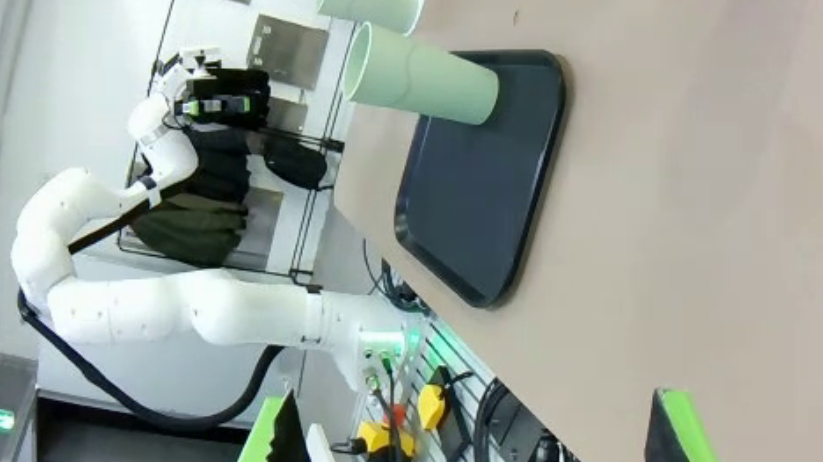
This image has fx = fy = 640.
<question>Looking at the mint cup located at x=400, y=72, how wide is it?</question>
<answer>7 cm</answer>
